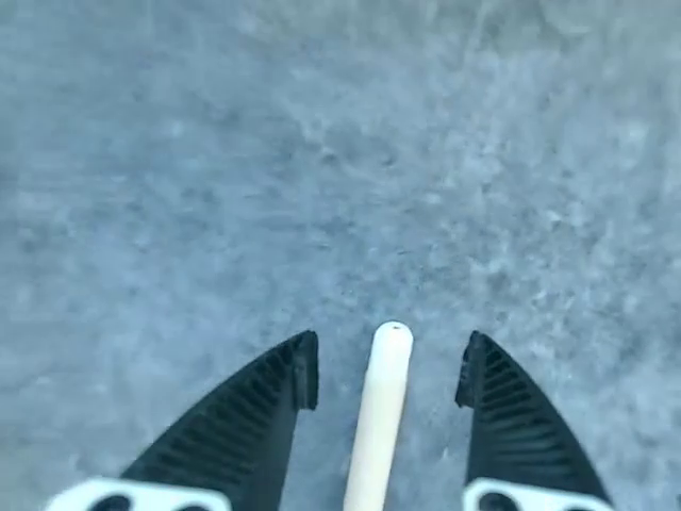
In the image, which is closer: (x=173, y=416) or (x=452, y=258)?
(x=452, y=258)

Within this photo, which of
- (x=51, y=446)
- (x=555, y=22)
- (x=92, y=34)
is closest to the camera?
(x=555, y=22)

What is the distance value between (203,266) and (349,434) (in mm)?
72

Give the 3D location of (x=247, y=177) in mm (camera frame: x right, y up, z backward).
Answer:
(-33, 24, -149)

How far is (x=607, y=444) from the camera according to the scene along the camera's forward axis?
0.141 meters

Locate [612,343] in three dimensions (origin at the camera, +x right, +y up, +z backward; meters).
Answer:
(0.074, -0.025, -0.137)

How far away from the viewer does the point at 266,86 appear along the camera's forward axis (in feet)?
0.472

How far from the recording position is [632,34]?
0.409 ft

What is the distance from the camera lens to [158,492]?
0.076 metres

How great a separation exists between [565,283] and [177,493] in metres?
0.111

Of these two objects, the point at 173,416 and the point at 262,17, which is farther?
the point at 173,416

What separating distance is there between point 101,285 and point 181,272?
30 millimetres

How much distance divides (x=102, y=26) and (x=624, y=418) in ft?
0.646

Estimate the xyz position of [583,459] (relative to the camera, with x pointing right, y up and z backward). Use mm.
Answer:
(40, -35, -83)

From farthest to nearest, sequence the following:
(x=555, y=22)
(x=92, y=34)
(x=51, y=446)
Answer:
(x=51, y=446)
(x=92, y=34)
(x=555, y=22)

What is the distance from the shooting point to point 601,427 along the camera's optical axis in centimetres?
14.1

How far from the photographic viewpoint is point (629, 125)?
128 mm

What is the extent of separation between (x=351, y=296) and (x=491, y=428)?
0.216 ft

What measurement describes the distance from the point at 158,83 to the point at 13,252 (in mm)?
81

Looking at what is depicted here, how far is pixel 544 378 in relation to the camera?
0.142 meters

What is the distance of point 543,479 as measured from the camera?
79mm

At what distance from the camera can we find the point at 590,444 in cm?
14.2

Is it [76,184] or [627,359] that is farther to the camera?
[76,184]
